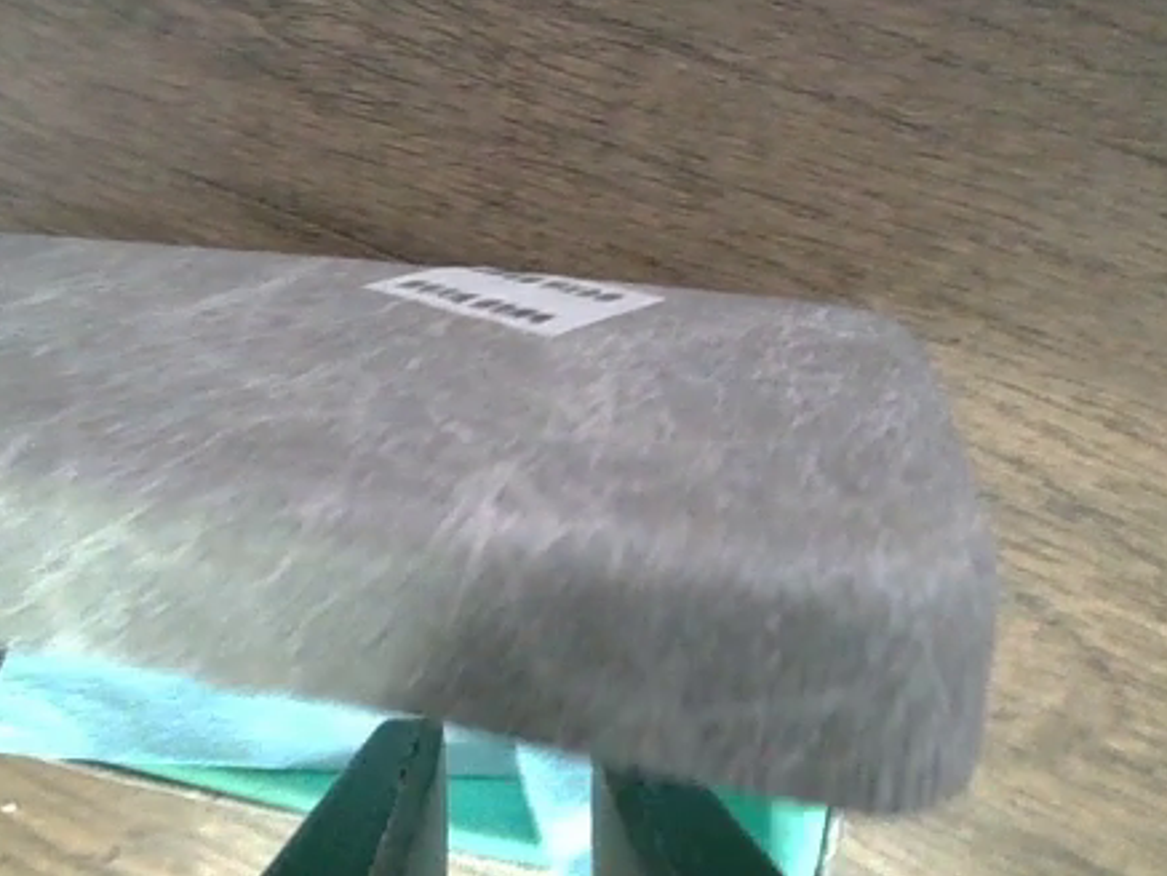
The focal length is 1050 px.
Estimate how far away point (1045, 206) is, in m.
0.127
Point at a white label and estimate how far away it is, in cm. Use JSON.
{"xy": [538, 305], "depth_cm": 10.9}
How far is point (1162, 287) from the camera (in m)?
0.125
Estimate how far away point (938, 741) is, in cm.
6.1
